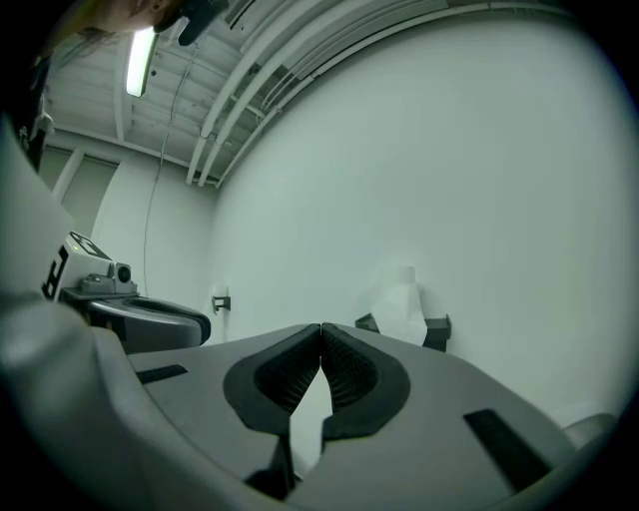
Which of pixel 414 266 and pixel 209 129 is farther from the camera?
pixel 209 129

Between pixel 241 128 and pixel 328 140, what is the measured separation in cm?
161.1

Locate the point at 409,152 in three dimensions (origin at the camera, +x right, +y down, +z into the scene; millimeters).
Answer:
(250, -281, 339)

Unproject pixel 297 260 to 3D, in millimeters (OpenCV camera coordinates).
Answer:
(-86, 30, 551)

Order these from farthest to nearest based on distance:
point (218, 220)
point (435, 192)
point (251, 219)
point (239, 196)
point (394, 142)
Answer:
point (218, 220), point (239, 196), point (251, 219), point (394, 142), point (435, 192)

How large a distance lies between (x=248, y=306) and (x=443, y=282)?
2.800ft

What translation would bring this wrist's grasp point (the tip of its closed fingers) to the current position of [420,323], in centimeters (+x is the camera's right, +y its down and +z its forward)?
(16.1, 5.6, 8.8)

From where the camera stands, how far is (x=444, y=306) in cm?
24.8

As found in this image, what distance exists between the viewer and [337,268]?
433mm

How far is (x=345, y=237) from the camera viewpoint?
1.422ft

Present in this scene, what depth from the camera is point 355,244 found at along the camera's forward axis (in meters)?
0.409

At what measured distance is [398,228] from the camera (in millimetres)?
340

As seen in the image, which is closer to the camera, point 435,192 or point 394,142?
point 435,192

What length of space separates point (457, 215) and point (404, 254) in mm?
149

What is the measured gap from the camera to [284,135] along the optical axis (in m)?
0.875

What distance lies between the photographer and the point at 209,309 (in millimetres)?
912

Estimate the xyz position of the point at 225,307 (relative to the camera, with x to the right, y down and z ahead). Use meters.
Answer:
(-0.706, 0.409, 0.976)

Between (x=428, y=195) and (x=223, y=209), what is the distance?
188.2cm

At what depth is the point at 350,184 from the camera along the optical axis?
1.485 feet

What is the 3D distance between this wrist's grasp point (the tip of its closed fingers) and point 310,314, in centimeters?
39.2

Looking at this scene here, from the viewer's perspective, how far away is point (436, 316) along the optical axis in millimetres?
254

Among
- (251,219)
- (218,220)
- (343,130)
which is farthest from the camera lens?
(218,220)

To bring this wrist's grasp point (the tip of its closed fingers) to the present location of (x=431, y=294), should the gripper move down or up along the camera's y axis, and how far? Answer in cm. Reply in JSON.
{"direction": "down", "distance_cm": 3.6}

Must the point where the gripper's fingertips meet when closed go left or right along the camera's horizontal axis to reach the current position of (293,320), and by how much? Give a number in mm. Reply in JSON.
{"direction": "left", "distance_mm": 92}

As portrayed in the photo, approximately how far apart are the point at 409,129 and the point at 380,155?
0.420ft

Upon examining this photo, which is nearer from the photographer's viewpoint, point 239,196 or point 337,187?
point 337,187

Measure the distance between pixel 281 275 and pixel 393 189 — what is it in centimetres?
50.2
